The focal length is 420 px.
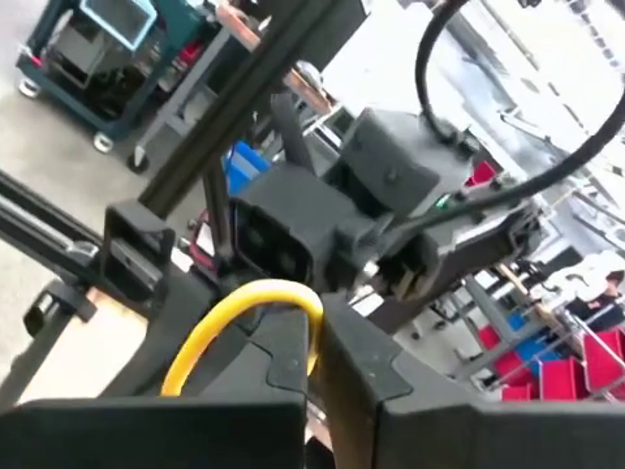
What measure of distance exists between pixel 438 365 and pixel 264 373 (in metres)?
3.971

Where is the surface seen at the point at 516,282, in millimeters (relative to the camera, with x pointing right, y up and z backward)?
(1665, -393, -3639)

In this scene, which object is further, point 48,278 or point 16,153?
point 16,153

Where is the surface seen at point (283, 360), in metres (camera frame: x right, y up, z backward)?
(-0.005, -0.020, -0.068)

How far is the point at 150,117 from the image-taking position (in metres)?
2.594

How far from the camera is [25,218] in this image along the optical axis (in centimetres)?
48.7

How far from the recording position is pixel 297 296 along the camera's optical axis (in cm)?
9.7

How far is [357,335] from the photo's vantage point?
0.081 metres

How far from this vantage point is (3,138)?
5.639ft

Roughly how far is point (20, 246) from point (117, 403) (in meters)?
0.558

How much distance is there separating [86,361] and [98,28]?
85.17 inches

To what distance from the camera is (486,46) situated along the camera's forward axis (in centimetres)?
506.0

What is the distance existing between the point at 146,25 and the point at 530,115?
481.1cm

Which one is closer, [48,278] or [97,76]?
[48,278]

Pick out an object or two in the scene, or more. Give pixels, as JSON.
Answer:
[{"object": "yellow cord", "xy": [228, 305]}]

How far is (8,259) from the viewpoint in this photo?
4.388ft

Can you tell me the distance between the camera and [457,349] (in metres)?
4.344

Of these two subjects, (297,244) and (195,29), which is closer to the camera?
(297,244)
